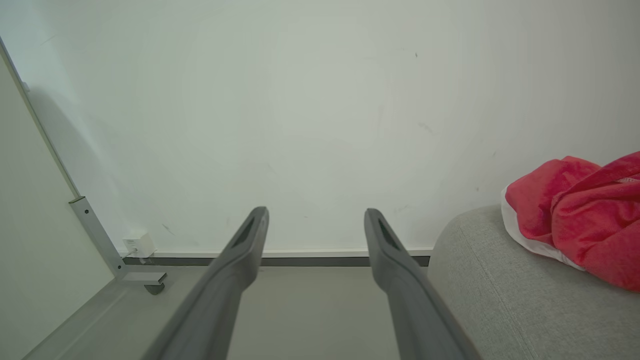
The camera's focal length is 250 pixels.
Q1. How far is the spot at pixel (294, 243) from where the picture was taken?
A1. 32.4in or so.

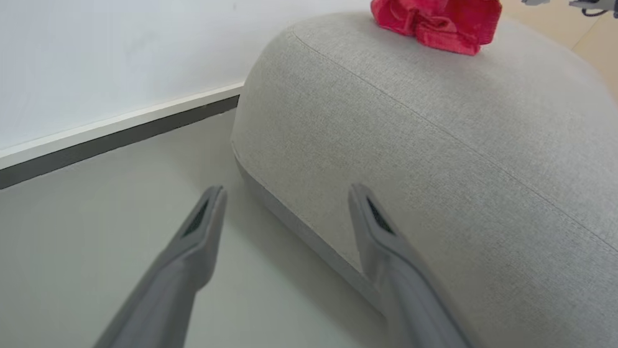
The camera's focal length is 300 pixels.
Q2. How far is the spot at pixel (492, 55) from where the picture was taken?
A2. 17.6in or so.

